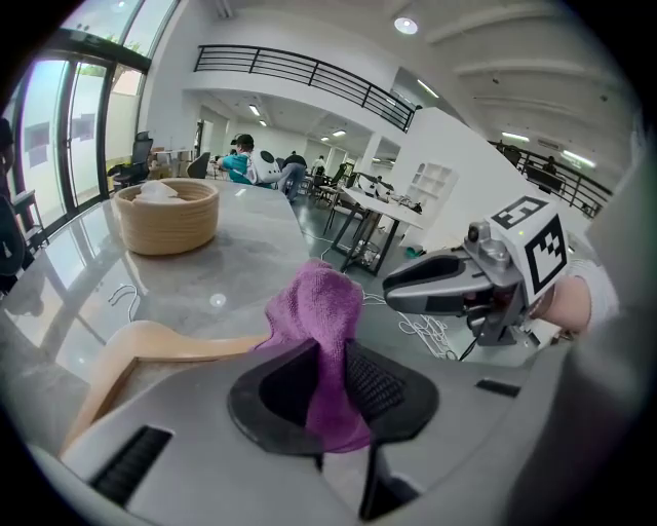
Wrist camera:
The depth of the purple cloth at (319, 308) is 10 cm.
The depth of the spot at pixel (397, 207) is 324 cm.
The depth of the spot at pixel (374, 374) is 7 cm.
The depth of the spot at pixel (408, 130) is 356 cm.
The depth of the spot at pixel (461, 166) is 230 cm.
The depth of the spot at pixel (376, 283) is 176 cm.
